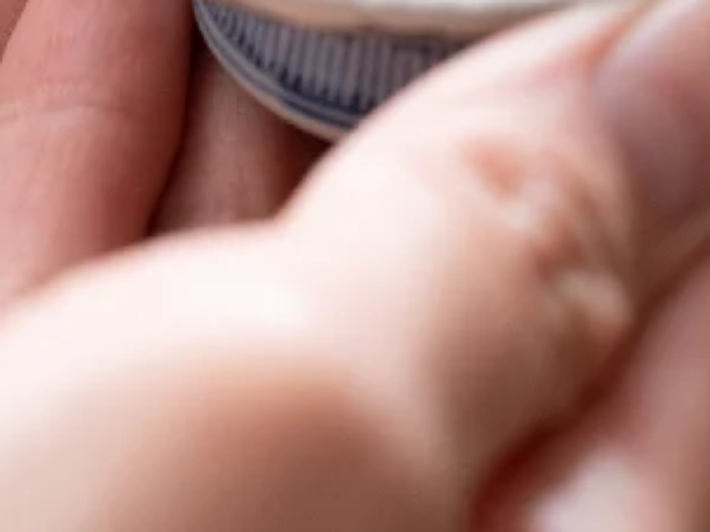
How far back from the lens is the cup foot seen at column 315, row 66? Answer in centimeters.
The camera is 30.3 cm from the cup foot seen at column 315, row 66.
